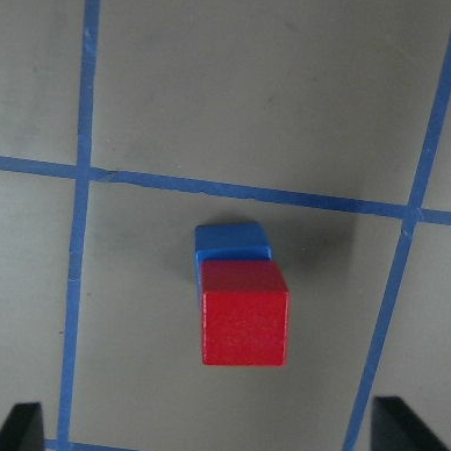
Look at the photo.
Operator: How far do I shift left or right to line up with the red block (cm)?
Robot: right by 3.4
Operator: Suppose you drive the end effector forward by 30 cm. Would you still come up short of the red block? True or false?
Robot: False
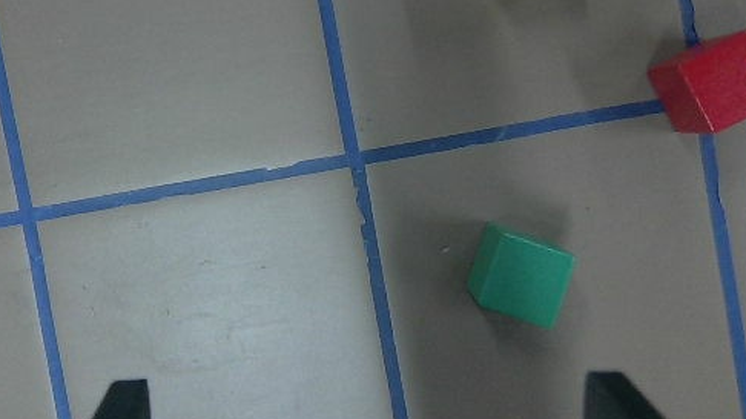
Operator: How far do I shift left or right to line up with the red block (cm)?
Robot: right by 23.7
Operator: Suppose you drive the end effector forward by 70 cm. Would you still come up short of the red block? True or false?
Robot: False
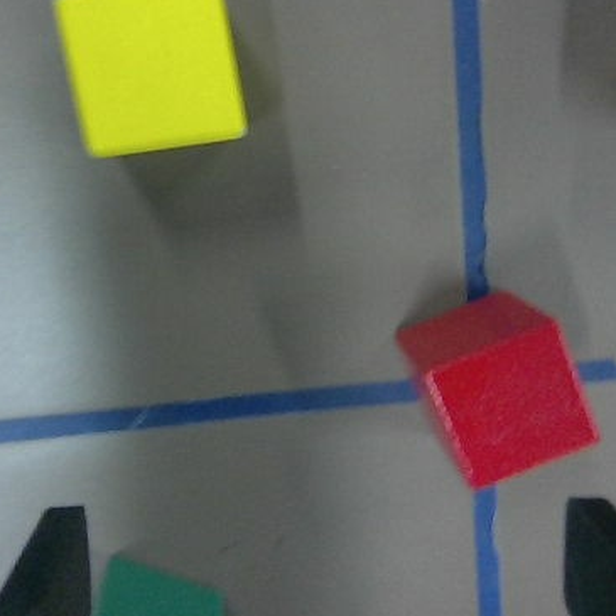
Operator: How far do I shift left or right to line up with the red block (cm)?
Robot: right by 6.6
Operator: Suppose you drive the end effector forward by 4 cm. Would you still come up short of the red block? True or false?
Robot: True
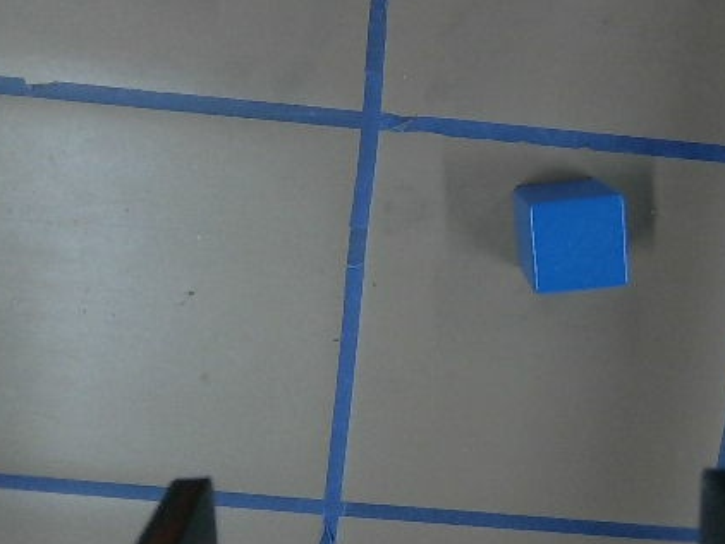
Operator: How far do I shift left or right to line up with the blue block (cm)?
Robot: right by 7.7
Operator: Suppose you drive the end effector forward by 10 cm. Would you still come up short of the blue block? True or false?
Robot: True
